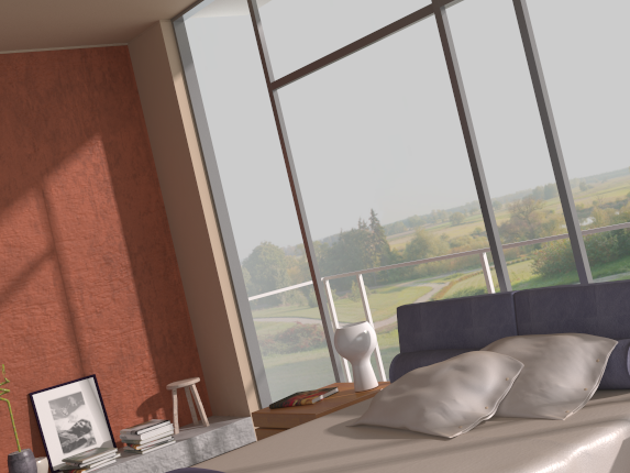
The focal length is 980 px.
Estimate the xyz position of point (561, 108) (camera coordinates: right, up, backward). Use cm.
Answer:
(601, 313, -2332)

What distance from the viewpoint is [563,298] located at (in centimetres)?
397

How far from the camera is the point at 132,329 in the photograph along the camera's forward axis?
23.8 ft

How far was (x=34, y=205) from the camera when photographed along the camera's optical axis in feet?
22.9

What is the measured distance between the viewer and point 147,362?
728 cm

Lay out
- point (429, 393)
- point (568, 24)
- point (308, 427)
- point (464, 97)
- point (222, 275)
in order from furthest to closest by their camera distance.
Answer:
point (568, 24) > point (222, 275) > point (464, 97) > point (308, 427) > point (429, 393)

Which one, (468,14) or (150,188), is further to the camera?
(468,14)

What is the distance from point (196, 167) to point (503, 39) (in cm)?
1781

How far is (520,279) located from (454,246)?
5.90ft

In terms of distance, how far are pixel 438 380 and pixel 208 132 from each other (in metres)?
3.71

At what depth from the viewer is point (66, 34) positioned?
6895mm

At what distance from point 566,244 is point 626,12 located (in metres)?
5.89

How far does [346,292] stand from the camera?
23918 mm

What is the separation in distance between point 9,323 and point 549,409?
439cm

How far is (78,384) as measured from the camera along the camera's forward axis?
6.96 metres

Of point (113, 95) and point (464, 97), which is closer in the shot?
point (464, 97)

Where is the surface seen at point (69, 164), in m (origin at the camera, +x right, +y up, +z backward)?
(-1.74, 0.52, -7.15)

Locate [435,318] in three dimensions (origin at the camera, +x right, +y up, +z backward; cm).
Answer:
(58, -39, -465)

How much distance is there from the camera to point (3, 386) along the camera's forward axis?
22.0ft

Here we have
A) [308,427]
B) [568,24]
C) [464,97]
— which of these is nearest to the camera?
[308,427]

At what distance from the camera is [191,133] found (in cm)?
705

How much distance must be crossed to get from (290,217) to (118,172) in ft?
54.8

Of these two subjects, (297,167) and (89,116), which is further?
(297,167)
